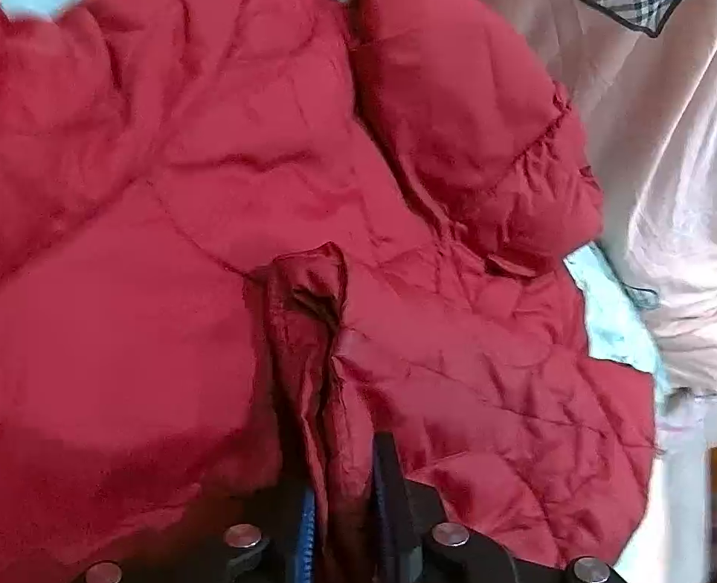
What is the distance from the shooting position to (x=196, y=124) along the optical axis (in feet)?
0.422

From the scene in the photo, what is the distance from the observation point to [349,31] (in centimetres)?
18.8

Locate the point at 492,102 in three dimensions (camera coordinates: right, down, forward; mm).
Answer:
(64, -91, 202)

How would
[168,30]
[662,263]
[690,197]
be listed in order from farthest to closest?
[662,263], [690,197], [168,30]

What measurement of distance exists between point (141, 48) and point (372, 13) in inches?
4.01

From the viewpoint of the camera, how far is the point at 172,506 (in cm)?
9.4

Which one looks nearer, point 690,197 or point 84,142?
point 84,142

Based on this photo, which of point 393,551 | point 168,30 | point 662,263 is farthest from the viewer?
point 662,263

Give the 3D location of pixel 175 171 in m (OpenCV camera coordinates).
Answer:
(-0.052, -0.035, 0.123)

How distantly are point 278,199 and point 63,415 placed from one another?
0.095m

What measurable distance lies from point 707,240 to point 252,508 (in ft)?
2.387

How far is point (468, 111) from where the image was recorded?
7.76 inches

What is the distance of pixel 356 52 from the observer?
0.184m

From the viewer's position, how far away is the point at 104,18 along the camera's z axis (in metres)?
0.112

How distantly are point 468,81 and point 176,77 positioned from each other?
0.420 ft

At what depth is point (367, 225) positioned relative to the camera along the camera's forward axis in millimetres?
182

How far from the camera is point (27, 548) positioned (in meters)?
0.068

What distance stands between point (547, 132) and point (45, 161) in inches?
8.89

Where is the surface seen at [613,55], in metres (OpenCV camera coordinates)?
(0.192, -0.181, 0.275)

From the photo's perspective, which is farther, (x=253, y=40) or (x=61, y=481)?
(x=253, y=40)

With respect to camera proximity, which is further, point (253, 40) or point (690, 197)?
point (690, 197)

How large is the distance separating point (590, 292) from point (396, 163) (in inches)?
15.08

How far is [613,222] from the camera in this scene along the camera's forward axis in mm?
457
